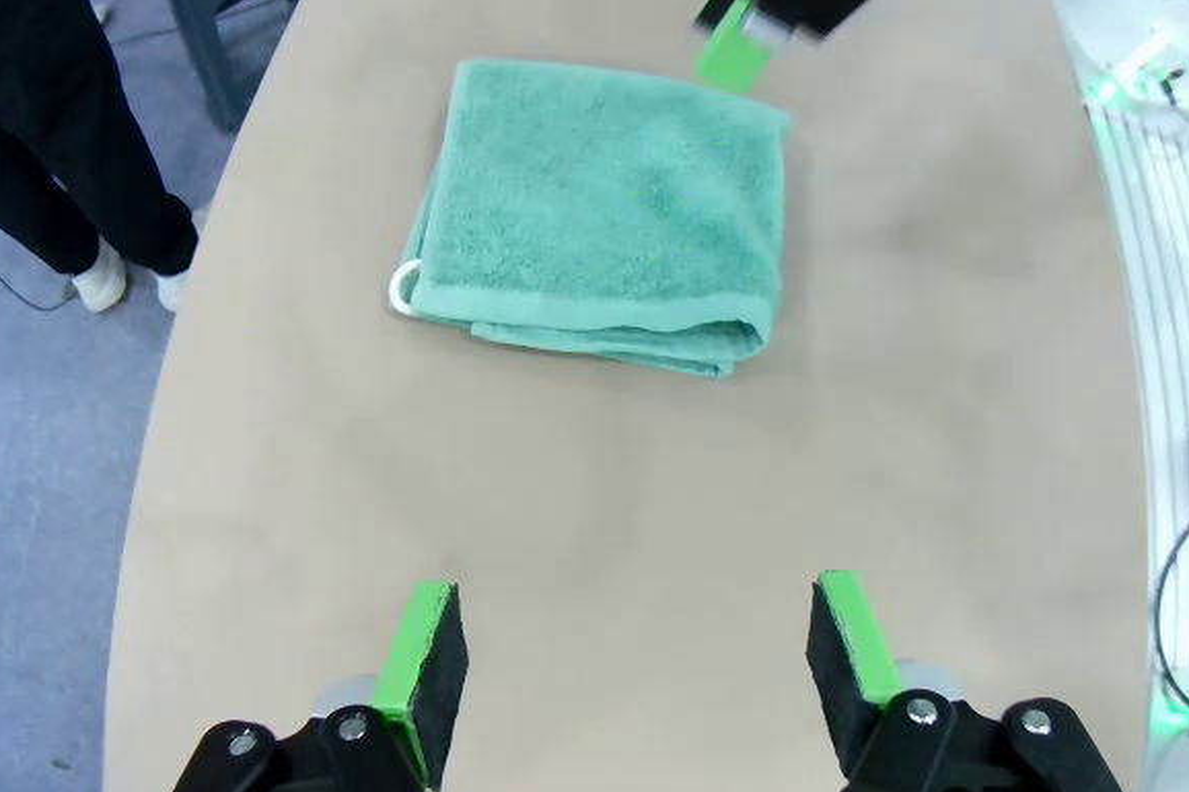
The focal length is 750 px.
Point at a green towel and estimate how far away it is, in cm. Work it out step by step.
Pixel: (603, 212)
Opposite edges: (429, 185), (781, 242)
Size in pixels = √((781 - 429)² + (242 - 185)²) = 357 px
Physical size ≈ 19.6 cm
Depth = focal length × physical size / size in pixels = 750 × 19.6 / 357 = 41.2 cm
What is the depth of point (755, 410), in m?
0.387
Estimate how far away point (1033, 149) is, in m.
0.462
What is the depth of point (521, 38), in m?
0.444
